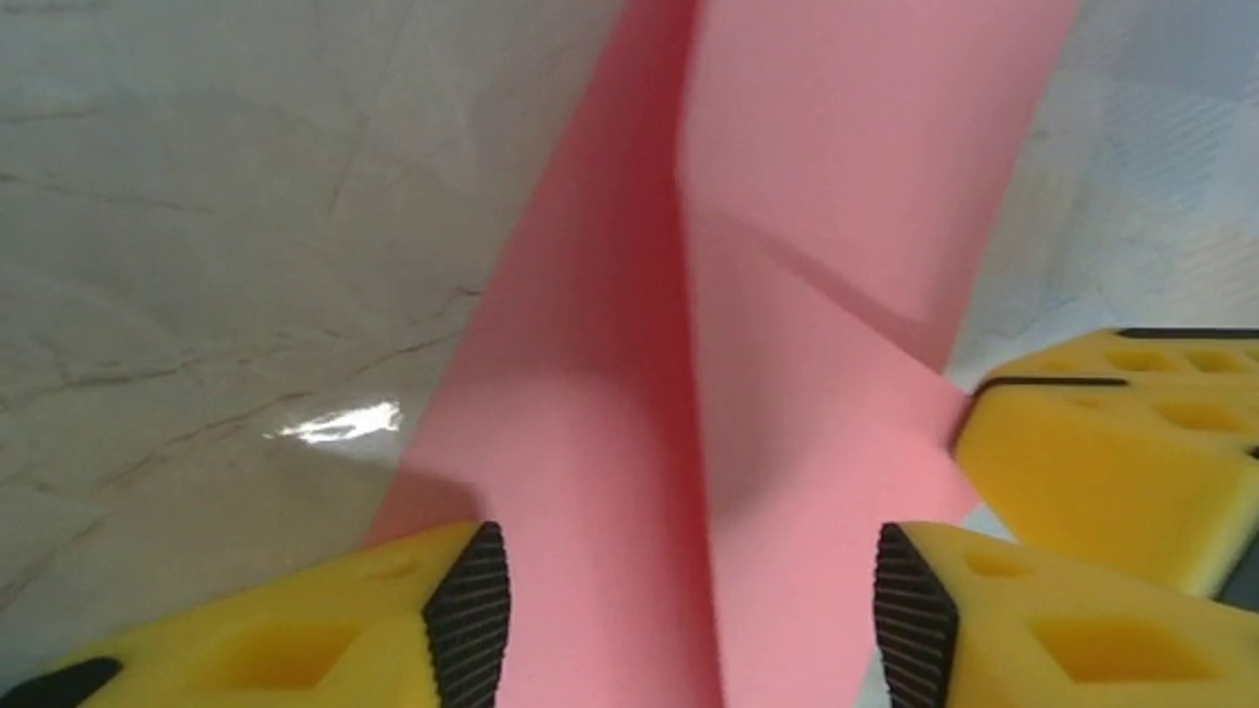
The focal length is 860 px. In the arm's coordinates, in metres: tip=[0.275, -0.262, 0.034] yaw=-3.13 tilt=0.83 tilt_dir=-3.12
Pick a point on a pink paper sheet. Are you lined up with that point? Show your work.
Pink paper sheet: at (691, 400)
Where the gripper would land if lowered vertically: (587, 493)
Offset right in the picture ≈ 0.017 m
Offset up in the picture ≈ 0.005 m
Picture right, in the arm's axes = (cos(yaw), sin(yaw)) = (cos(-3.13), sin(-3.13)) = (-1.000, -0.012)
Picture up, in the arm's axes = (-sin(yaw), cos(yaw)) = (0.012, -1.000)
Move = offset right × picture right + offset up × picture up = 0.017 × (-1.000, -0.012) + 0.005 × (0.012, -1.000) = (-0.017, -0.005) m
Goal = tip + move = (0.275, -0.262) + (-0.017, -0.005) = (0.258, -0.267) m
Length of the move = √((-0.017)² + (-0.005)²) = 0.018 m
Lined up (within 0.02 m)? 0.018 < 0.02, so yes
